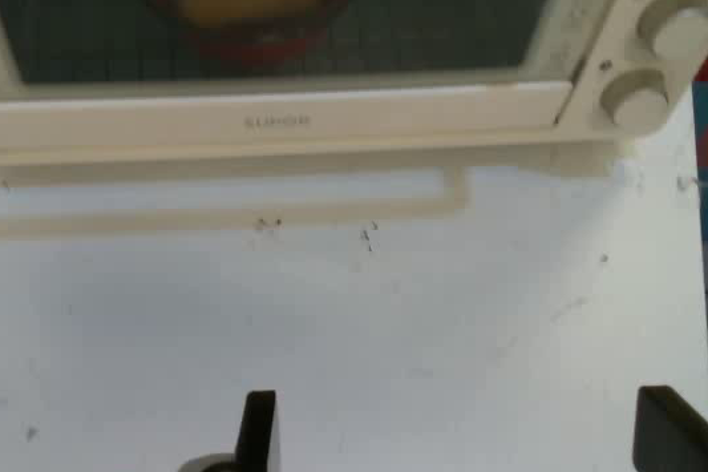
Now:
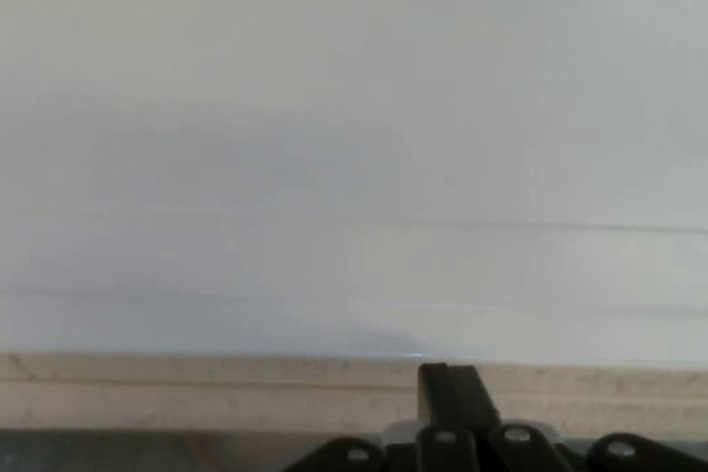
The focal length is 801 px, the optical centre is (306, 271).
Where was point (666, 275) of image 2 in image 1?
out of view
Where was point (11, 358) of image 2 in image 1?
out of view
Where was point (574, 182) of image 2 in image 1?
out of view
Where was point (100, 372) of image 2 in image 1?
out of view
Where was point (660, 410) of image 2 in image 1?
out of view
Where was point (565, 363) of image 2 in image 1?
out of view
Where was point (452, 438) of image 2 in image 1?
on the gripper
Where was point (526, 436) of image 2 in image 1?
on the gripper
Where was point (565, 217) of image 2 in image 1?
out of view
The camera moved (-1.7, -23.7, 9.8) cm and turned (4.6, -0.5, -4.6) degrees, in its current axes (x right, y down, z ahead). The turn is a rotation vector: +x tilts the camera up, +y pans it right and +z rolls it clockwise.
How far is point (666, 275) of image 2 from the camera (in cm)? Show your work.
Match in image 1: out of view, so can't triangulate
Estimated depth ~ 27.5 cm
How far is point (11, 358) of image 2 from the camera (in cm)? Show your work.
Match in image 1: out of view, so can't triangulate
Estimated depth ~ 24.1 cm
